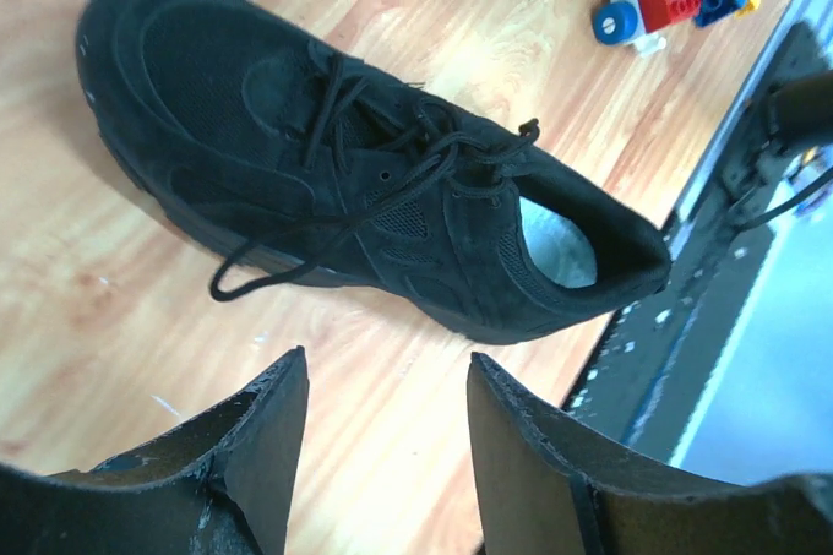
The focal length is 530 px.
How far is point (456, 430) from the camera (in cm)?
33.3
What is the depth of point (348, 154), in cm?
21.1
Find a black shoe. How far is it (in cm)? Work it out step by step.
Location: (326, 174)
Edge pixels: (86, 91), (617, 308)
Apparent size = √((617 − 86)² + (308 − 91)²) = 574 px
Physical size ≈ 24.1 cm
Depth = focal length × physical size ÷ apparent size = 530 × 24.1 ÷ 574 = 22.3 cm
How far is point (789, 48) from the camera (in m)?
0.476
